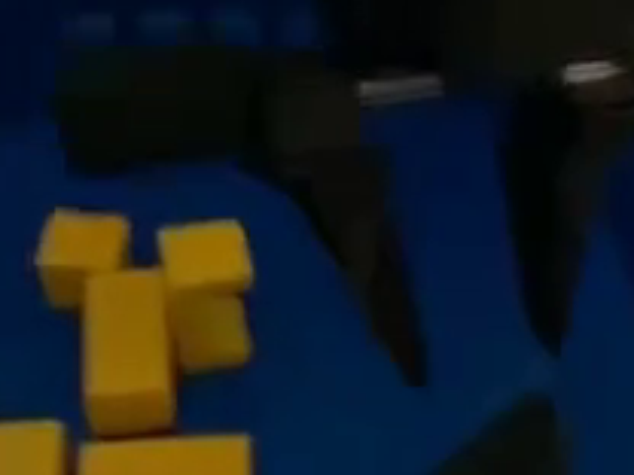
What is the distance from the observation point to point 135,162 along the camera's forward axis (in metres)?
0.24

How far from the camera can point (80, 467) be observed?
0.40m

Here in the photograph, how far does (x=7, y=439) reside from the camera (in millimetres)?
391

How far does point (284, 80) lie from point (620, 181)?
0.953 feet

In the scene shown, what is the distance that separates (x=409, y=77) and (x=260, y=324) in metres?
0.23

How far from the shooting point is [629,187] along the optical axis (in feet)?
1.58

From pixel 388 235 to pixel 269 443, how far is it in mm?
188

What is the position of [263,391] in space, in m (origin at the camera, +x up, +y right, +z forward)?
(-0.066, -0.020, 0.440)

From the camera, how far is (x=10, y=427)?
0.40 metres

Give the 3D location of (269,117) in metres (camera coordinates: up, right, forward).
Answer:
(0.028, -0.010, 0.245)

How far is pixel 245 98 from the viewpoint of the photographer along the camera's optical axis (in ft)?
0.84

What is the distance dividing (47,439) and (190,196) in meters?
0.15

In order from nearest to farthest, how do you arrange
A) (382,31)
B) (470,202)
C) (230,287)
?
1. (382,31)
2. (230,287)
3. (470,202)

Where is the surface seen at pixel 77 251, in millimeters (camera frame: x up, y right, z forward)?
(-6, -95, 453)

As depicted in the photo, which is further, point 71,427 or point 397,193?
point 397,193

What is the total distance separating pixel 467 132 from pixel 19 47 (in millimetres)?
218

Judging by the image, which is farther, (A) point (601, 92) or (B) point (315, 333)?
(B) point (315, 333)

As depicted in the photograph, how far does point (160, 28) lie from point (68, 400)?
0.542 ft

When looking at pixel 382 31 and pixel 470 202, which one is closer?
pixel 382 31

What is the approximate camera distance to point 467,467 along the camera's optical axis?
79 millimetres

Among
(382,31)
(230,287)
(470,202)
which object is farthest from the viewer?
(470,202)

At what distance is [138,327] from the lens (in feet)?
1.40

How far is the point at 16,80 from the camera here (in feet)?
1.66
